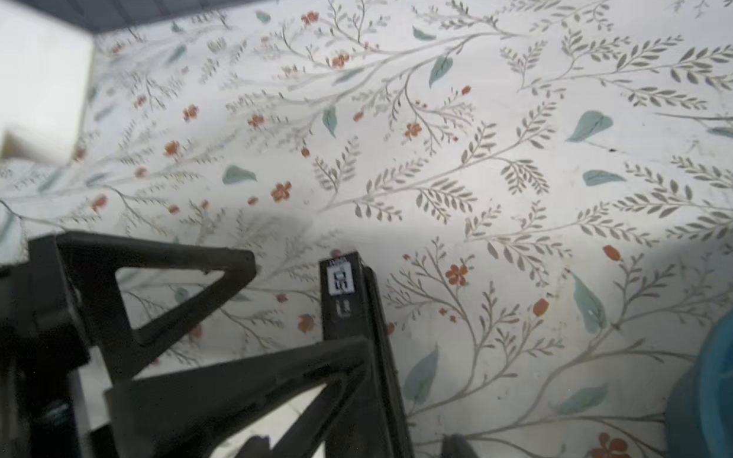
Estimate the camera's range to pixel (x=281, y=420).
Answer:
223 mm
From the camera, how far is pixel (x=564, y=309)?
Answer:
219 mm
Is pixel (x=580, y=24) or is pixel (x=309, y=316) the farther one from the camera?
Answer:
pixel (x=580, y=24)
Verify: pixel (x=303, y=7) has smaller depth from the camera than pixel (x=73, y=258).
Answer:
no
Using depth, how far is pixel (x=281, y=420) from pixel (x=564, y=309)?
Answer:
167 mm
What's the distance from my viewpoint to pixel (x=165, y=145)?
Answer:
356 mm
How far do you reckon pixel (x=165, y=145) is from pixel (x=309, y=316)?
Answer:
219 mm
